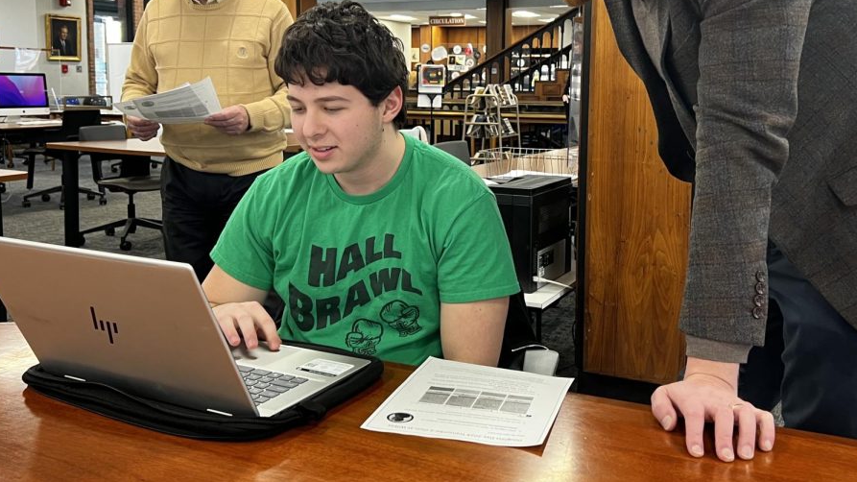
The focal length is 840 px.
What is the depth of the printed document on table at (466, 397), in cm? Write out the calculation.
Endpoints: (360, 426), (571, 379)
Physical size ≈ 25.6 cm
Size in pixels = √((571 - 360)² + (426 - 379)²) = 216 px
Depth = focal length × physical size / size in pixels = 840 × 25.6 / 216 = 99.6 cm
